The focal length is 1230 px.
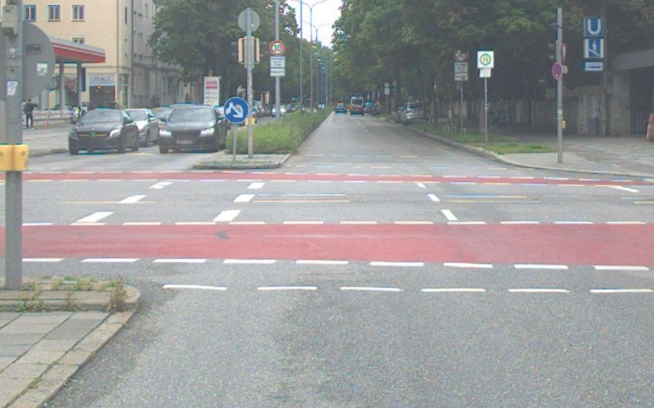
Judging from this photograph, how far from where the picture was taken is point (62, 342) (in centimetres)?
771

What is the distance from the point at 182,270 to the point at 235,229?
3864 millimetres

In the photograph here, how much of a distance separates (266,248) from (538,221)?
4.40 meters

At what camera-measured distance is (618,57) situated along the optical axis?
45.5m

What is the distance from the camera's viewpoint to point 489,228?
1483 cm

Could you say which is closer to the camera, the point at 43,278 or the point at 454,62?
the point at 43,278

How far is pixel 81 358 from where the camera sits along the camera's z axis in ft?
23.9

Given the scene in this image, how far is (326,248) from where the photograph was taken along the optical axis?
513 inches

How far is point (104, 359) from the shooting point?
7.38 m

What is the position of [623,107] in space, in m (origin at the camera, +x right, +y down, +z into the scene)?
(11.36, -3.51, 46.62)

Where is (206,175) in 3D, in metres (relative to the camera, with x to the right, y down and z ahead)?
(-2.47, -0.56, 25.43)

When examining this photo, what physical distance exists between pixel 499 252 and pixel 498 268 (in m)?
1.24

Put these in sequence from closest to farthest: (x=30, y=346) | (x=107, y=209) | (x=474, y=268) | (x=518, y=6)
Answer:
(x=30, y=346) → (x=474, y=268) → (x=107, y=209) → (x=518, y=6)

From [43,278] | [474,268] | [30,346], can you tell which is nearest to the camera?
[30,346]

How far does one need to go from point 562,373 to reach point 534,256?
5206 millimetres

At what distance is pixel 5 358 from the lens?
285 inches

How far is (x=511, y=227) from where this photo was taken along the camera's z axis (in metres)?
14.8

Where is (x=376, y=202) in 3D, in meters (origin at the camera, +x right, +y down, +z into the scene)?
(0.76, -0.01, 18.66)

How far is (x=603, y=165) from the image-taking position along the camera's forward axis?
2969 centimetres

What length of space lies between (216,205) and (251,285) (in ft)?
26.2

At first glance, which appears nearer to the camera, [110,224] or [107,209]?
[110,224]

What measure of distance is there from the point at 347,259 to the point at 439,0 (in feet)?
116

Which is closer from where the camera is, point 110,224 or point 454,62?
point 110,224
